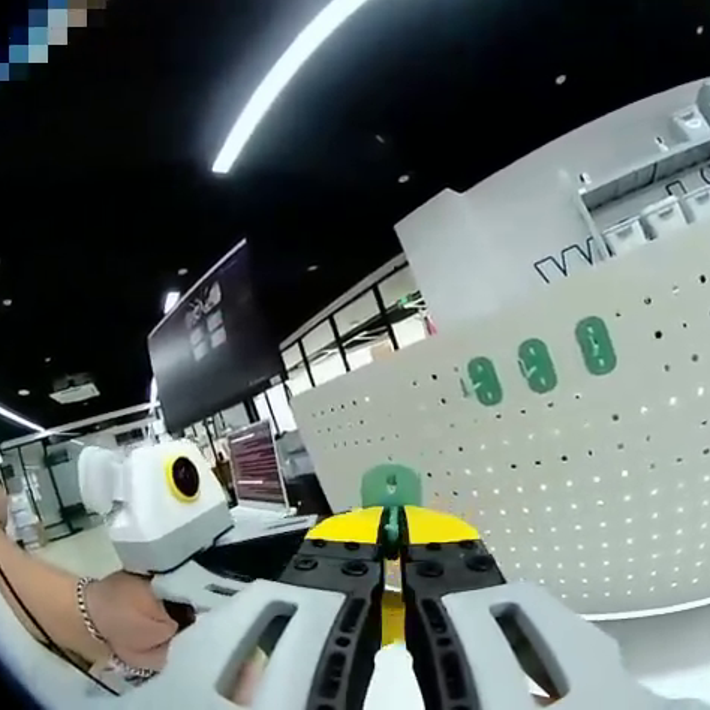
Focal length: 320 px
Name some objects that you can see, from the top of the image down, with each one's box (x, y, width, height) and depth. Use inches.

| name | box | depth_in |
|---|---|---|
| white storage bin | [604, 217, 43, 39] | 57.6 |
| large black monitor | [148, 241, 134, 190] | 28.0 |

